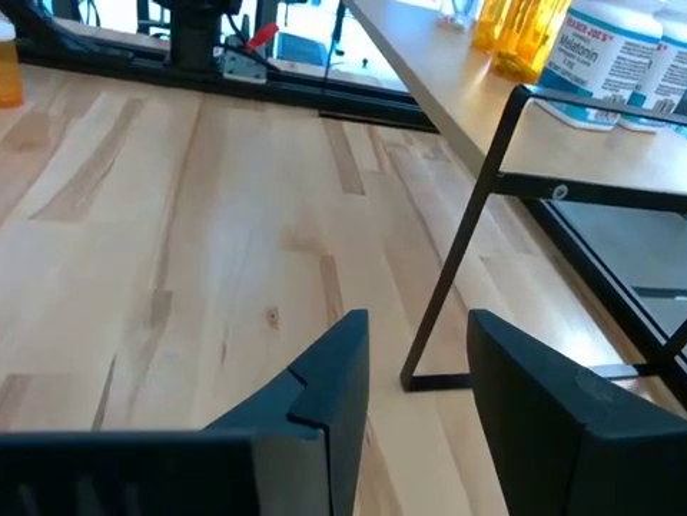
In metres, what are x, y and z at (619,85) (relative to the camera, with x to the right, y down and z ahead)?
(0.153, -0.096, 0.247)

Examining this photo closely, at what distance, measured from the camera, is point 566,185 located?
7.78 inches

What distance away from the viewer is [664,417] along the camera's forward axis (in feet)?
0.186

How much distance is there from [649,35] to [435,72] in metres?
0.121

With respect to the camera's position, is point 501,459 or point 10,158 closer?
point 501,459

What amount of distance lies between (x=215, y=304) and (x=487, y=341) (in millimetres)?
240

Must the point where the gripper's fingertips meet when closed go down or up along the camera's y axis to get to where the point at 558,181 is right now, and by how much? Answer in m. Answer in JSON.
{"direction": "up", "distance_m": 0.052}

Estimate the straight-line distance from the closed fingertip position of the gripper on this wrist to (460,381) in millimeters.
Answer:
193

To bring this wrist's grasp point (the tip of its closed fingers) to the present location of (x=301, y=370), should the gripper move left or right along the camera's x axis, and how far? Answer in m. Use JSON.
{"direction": "left", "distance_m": 0.027}

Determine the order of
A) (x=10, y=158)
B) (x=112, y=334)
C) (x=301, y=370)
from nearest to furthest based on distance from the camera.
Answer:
(x=301, y=370) → (x=112, y=334) → (x=10, y=158)

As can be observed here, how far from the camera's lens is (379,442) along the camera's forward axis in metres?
0.245

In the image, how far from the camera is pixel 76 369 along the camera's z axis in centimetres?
25.0

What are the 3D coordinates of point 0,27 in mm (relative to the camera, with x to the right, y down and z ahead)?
(-292, -197, 425)

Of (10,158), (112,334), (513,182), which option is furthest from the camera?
(10,158)

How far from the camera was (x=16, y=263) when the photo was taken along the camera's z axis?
0.300 metres

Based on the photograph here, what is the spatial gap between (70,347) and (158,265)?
7.7 centimetres

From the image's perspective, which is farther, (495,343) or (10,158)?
(10,158)

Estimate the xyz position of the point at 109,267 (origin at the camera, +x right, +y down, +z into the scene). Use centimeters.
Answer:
(-14.8, 0.6, 31.2)

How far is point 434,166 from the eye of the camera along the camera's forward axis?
0.529 metres

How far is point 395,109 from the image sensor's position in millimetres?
600

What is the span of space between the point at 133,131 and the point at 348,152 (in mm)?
210

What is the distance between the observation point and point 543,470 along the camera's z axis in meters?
0.066

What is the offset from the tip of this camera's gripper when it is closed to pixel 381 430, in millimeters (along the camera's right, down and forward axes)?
(0, 74, 143)

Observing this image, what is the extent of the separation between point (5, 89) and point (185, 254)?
26.2cm

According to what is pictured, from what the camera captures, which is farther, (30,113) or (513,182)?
(30,113)

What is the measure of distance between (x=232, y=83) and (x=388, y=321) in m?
0.387

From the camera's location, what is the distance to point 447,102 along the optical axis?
0.250 meters
